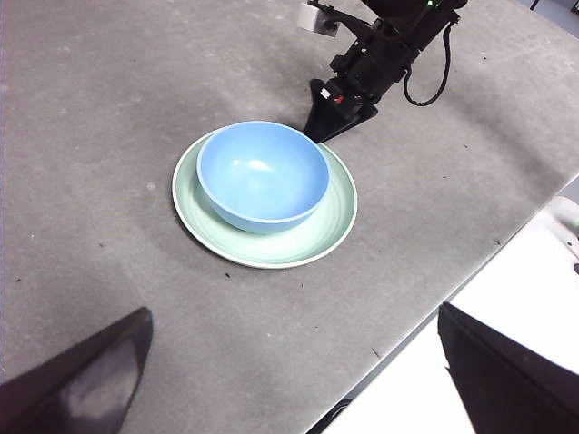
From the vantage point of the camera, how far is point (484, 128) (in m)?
0.61

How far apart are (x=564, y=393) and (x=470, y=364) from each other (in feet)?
0.10

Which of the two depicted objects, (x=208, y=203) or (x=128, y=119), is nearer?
(x=208, y=203)

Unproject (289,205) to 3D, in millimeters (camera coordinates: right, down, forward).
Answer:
(0, -13, 453)

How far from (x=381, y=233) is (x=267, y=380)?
207mm

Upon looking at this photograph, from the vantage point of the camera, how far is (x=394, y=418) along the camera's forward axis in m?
0.35

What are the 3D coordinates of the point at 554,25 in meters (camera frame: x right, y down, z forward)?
(0.563, -0.408, 0.868)

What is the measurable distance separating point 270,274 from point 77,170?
23.7 centimetres

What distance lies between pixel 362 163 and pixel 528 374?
18.14 inches

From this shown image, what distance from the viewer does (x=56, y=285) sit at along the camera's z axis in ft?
1.22

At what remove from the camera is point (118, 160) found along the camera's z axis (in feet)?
1.53

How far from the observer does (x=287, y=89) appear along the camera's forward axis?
0.59 metres

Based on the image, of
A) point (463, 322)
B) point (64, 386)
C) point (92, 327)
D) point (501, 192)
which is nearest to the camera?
point (64, 386)

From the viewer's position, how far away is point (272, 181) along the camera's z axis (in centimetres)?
47.3

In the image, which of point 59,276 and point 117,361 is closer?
point 117,361

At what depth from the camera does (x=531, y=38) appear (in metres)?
0.81

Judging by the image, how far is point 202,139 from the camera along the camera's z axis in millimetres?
482
